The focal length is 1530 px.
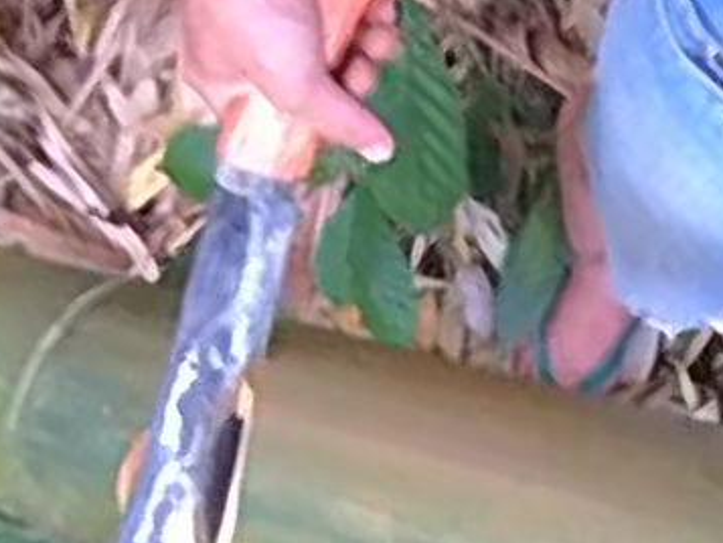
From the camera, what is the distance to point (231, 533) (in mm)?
687

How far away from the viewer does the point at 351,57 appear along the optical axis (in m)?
0.642

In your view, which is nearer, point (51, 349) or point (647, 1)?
point (647, 1)

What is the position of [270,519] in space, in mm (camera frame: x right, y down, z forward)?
(-40, 108, 675)

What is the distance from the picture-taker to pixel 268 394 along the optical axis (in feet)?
2.252

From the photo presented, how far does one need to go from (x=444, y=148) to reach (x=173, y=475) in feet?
1.130

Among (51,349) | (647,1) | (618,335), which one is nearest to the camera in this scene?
(647,1)

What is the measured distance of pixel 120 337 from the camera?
0.735 m

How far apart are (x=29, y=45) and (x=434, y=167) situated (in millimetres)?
965

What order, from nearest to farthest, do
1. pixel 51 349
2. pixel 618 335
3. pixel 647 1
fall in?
pixel 647 1, pixel 51 349, pixel 618 335

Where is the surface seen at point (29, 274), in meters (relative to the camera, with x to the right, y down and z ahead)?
(-0.168, 0.001, 0.780)

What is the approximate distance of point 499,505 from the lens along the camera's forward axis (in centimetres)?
61.4

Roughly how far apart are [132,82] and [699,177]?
1.106 metres

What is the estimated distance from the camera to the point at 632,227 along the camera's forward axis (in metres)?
0.812

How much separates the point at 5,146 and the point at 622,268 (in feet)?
3.368

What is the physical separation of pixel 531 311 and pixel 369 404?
71.9cm

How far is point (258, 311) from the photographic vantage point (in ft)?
2.236

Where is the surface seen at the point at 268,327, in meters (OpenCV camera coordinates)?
(-0.042, 0.025, 0.689)

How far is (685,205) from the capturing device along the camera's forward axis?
2.280 feet

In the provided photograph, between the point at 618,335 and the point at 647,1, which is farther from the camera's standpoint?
the point at 618,335

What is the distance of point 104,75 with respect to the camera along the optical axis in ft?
5.672

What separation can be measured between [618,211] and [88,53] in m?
1.034
